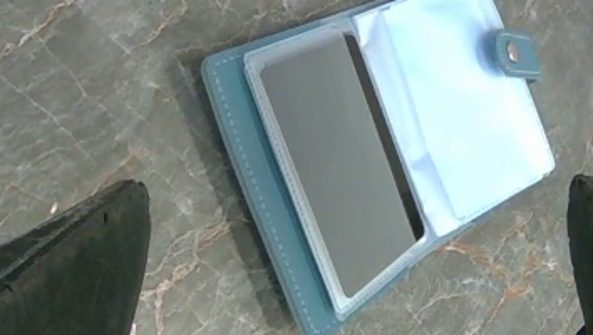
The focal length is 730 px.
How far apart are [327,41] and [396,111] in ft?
0.138

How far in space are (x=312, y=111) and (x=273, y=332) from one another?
7.8 centimetres

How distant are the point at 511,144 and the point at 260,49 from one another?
0.418 ft

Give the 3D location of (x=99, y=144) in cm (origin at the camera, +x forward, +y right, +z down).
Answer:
(23.3, -6.1, -0.7)

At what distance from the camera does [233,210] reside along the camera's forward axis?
25.6 cm

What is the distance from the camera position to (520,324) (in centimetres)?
32.6

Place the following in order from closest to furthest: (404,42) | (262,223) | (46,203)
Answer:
(46,203) < (262,223) < (404,42)

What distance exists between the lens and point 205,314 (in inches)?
9.73

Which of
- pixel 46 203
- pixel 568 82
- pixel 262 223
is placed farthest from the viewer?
pixel 568 82

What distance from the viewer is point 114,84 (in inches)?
9.33

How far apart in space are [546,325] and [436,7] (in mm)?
158

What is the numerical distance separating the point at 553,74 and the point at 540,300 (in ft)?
0.371

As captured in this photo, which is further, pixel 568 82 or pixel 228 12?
pixel 568 82

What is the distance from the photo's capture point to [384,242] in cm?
27.3

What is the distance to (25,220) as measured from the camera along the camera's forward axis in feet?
0.722

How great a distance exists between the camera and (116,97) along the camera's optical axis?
23.7 centimetres

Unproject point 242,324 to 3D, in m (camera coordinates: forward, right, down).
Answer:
(0.254, -0.018, 0.053)

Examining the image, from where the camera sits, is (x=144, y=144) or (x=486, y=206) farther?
(x=486, y=206)

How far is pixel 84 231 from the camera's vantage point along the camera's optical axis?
118 millimetres

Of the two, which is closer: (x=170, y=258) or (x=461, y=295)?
(x=170, y=258)

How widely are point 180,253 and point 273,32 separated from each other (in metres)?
0.088

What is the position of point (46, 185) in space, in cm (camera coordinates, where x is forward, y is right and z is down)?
(22.4, -7.4, 0.5)

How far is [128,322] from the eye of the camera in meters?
0.142
